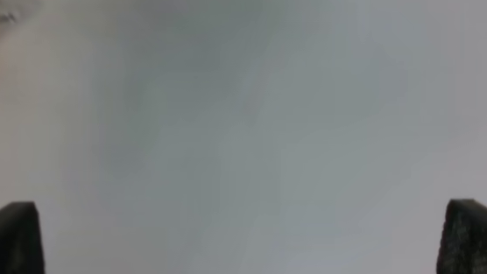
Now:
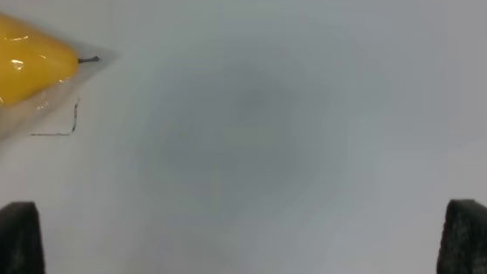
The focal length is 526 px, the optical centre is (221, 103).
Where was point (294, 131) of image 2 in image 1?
[242, 122]
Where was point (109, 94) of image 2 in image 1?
[28, 59]
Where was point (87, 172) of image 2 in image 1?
[1, 164]
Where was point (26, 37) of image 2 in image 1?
out of view
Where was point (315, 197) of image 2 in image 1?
[258, 205]
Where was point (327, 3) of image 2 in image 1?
out of view
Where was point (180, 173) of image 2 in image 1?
[110, 171]
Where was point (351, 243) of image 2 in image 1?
[291, 261]
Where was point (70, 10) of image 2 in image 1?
out of view
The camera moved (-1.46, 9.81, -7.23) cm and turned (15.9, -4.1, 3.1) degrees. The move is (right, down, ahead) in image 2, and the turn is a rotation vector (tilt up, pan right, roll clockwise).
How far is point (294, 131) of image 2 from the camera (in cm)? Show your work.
Same point in image 1: (242, 122)
Lens distortion: small
With the camera's turn undone = (242, 122) rotated by (-15.9, 4.1, -3.1) degrees = (287, 272)
Disparity in y = 272 − 131 = 141 px
Pixels from centre = 272 − 103 = 169 px
Depth = (focal length × move down − pixels from centre × move ahead) ÷ disparity = (526 × 9.81 − 169 × (-7.23)) ÷ 141 = (5160.06 − (-1221.87)) ÷ 141 = 6381.93 ÷ 141 = 45.3 cm
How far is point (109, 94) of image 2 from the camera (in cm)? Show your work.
Same point in image 1: (28, 59)
Lens distortion: small
With the camera's turn undone = (28, 59) rotated by (-15.9, 4.1, -3.1) degrees = (69, 215)
Disparity in y = 215 − 94 = 121 px
Pixels from centre = 215 − 103 = 112 px
Depth = (focal length × move down − pixels from centre × move ahead) ÷ disparity = (526 × 9.81 − 112 × (-7.23)) ÷ 121 = (5160.06 − (-809.76)) ÷ 121 = 5969.82 ÷ 121 = 49.3 cm
